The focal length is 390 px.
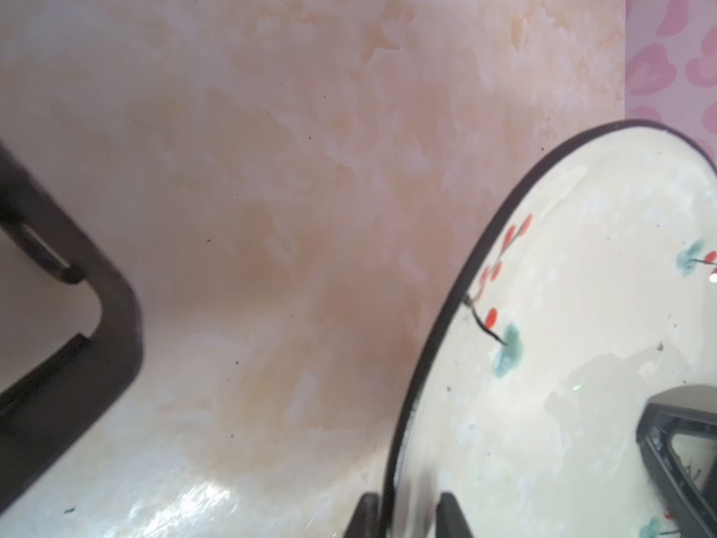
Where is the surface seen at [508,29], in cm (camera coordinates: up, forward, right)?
(15.9, 27.6, 10.8)

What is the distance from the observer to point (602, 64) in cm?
38.3

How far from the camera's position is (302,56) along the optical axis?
0.175 m

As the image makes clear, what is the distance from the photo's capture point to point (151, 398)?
14.4 cm

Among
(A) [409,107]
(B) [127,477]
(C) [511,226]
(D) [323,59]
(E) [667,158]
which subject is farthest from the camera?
(A) [409,107]

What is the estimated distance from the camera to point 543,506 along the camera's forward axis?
0.125m

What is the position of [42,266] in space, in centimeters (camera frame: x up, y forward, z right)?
(0.0, 12.3, -8.8)

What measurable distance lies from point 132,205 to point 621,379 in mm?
188

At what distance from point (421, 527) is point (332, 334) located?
0.110 m

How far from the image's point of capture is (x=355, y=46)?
19.3 centimetres

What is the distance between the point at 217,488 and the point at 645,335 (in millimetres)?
183

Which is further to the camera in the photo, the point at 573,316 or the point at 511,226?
the point at 573,316

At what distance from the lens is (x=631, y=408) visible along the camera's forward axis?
0.147 metres

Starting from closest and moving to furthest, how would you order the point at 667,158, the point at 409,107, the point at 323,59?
the point at 667,158
the point at 323,59
the point at 409,107

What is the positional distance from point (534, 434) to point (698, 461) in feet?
0.388

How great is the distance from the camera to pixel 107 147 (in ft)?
0.440

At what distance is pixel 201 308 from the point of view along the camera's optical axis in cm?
15.2

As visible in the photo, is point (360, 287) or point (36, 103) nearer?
point (36, 103)

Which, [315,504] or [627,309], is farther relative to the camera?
[315,504]

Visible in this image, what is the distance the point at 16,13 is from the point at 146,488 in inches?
5.48

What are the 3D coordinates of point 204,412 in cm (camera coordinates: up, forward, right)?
(-5.2, 15.5, -5.8)

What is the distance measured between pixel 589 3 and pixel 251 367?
429mm

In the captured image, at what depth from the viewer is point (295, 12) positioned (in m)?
0.173
